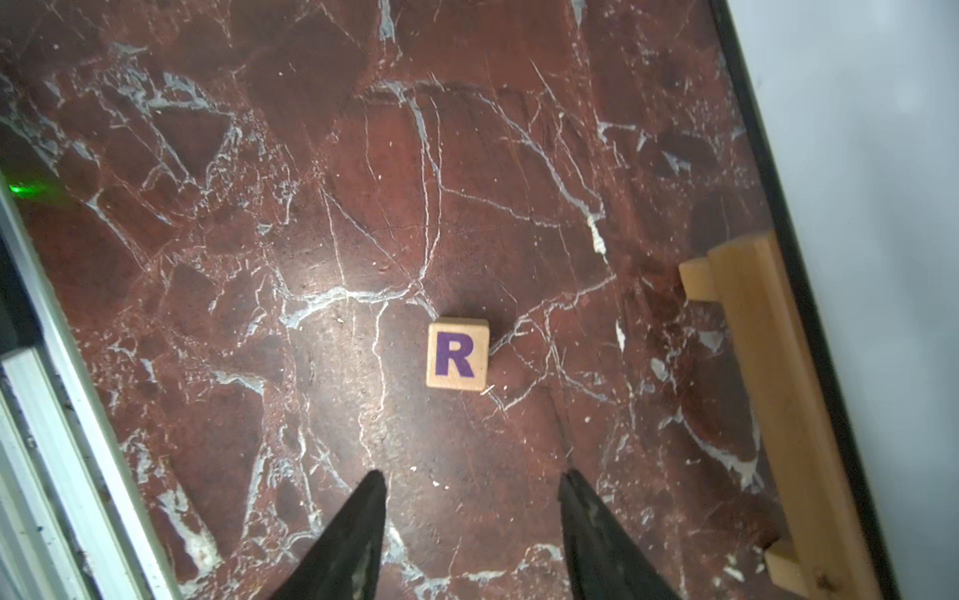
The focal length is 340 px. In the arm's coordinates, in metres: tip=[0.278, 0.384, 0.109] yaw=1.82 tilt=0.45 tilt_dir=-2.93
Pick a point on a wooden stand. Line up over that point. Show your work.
Wooden stand: pixel (737, 278)
Where the gripper would land: (470, 388)
Error right in the image: about 0.105 m
Error up in the image: about 0.057 m
Image right, in the arm's axes = (cos(yaw), sin(yaw)) = (cos(1.82), sin(1.82)) = (-0.247, 0.969)
Image up, in the arm's axes = (-sin(yaw), cos(yaw)) = (-0.969, -0.247)
Move = error right * image right + error up * image up = 0.105 * (-0.247, 0.969) + 0.057 * (-0.969, -0.247) = (-0.081, 0.088) m
New position = tip + move = (0.278, 0.384) + (-0.081, 0.088) = (0.197, 0.472) m
Distance to move = sqrt((-0.081)^2 + 0.088^2) = 0.120 m
Already lined up (within 0.02 m)? 0.120 >= 0.02, so no
